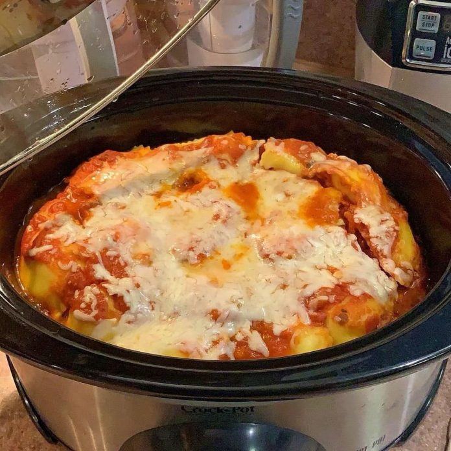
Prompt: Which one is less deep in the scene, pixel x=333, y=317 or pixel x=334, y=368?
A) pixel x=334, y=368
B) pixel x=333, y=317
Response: A

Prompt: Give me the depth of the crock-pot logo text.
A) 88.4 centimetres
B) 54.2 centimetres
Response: B

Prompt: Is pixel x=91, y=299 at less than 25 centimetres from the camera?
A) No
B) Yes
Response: A

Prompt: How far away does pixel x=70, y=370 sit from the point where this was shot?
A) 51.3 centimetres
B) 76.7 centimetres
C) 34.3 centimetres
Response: A

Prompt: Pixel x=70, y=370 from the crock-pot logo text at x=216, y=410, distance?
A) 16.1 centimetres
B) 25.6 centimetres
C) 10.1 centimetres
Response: C

